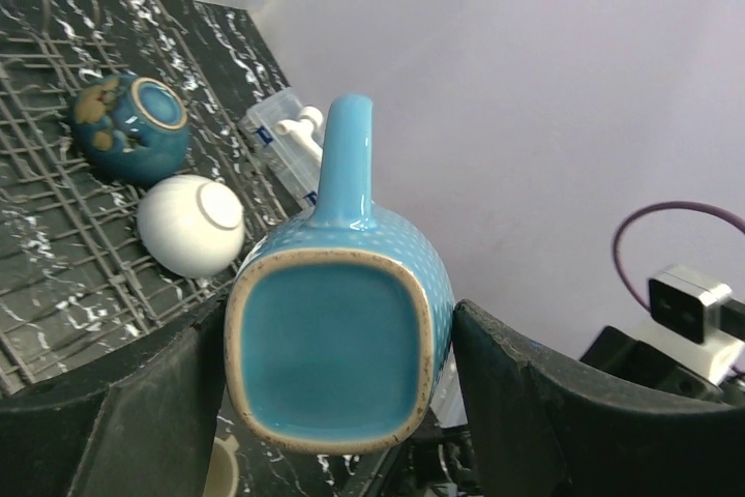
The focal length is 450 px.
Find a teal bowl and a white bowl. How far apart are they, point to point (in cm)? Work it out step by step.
Teal bowl: pixel (127, 113), depth ≈ 43.1 cm
White bowl: pixel (188, 216), depth ≈ 44.7 cm
Gap in the image plane ≈ 11.3 cm
Depth gap = 44.7 − 43.1 = 1.6 cm
Straight-line distance = √(gap in the image plane² + depth gap²) = √(11.3² + 1.6²) = 11.4 cm
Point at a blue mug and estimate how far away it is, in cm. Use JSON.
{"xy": [340, 302], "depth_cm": 10.4}
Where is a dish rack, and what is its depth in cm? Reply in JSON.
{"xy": [46, 289], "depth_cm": 38.0}
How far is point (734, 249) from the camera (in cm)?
61.4
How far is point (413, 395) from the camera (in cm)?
10.5
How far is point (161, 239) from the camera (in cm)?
44.6
